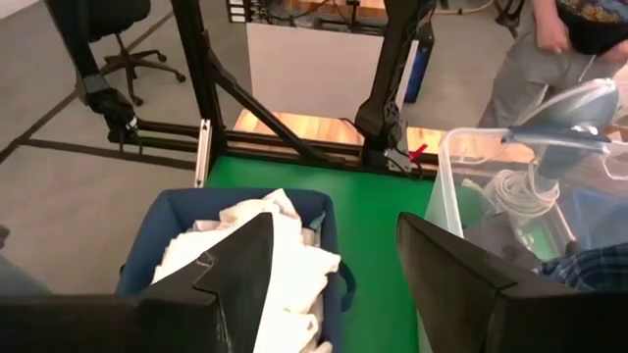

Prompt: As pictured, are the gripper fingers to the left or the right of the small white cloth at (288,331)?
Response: Right

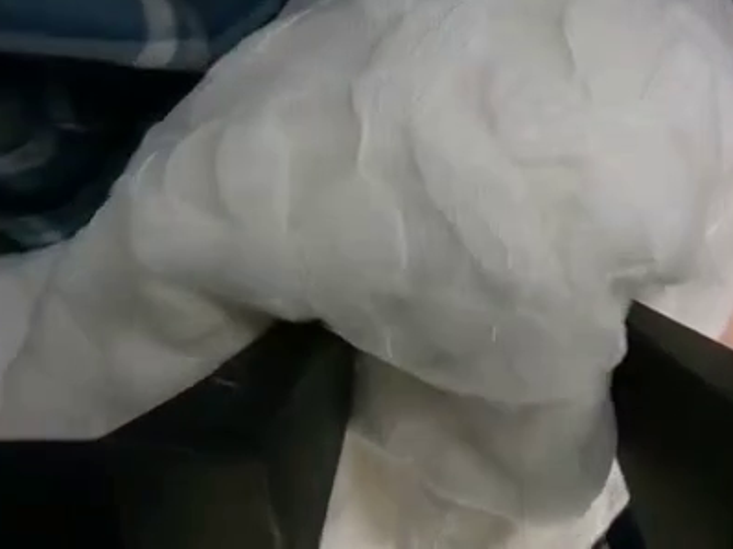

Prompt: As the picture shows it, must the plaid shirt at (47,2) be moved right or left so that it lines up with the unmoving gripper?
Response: Right

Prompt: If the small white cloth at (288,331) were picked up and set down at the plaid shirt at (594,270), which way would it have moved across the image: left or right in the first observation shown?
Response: Right

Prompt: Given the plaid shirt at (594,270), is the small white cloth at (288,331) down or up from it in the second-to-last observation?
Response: Down

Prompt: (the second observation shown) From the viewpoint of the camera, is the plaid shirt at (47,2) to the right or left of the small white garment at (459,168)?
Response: Left

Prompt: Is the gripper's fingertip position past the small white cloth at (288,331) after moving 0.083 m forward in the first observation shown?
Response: No

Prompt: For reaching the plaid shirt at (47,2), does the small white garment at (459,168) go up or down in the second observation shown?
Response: Up

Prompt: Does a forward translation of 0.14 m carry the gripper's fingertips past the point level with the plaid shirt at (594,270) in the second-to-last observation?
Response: No

